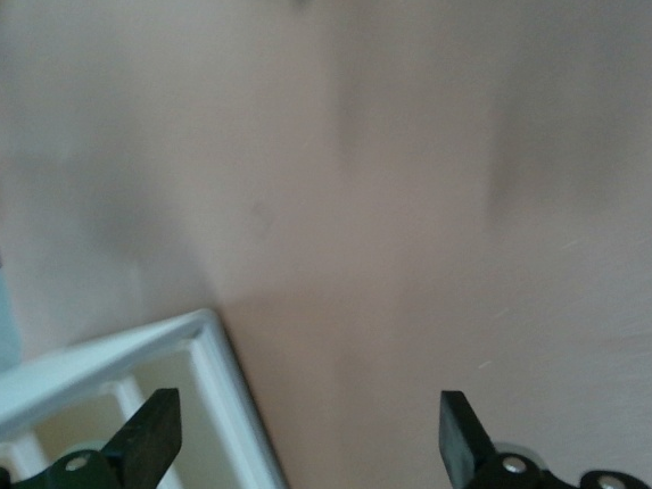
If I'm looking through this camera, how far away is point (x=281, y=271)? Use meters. 0.330 meters.
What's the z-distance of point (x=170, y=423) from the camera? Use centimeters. 14.3 centimeters.
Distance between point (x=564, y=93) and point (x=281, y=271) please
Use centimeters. 21.3 centimeters.
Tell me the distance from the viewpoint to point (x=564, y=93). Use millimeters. 200 millimeters.
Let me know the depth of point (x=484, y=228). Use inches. 9.3 inches.
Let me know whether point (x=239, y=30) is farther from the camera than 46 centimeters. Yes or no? No.
